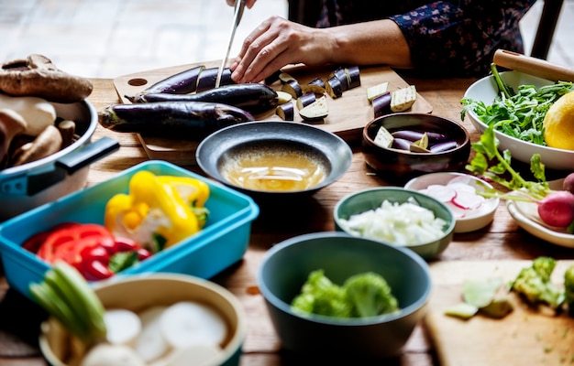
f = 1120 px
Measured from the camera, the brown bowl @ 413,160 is 129 cm away.
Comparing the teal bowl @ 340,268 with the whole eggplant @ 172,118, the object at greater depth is the whole eggplant.
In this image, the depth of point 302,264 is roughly 107 cm.
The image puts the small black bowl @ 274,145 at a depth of 133 cm.
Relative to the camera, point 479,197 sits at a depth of 125 cm.
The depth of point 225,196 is 116 cm.
